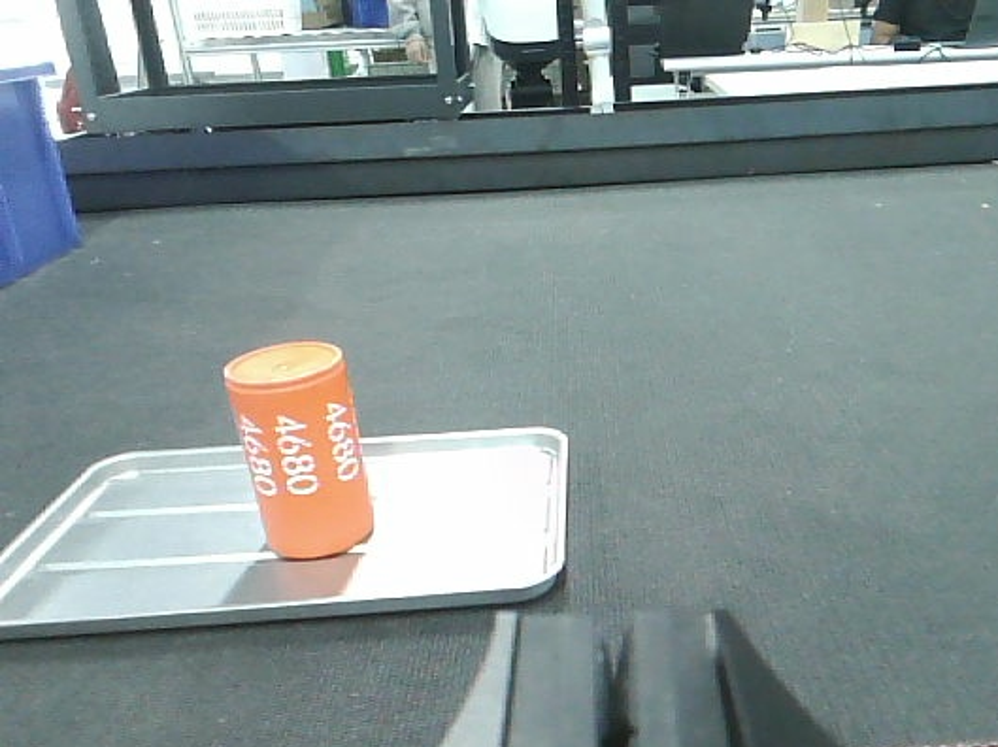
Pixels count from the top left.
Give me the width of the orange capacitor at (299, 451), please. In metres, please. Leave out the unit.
0.044
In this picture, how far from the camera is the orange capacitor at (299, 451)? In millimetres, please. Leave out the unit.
376
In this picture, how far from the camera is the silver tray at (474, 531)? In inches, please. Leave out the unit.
16.1
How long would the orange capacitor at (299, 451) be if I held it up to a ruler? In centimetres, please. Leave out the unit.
9.2
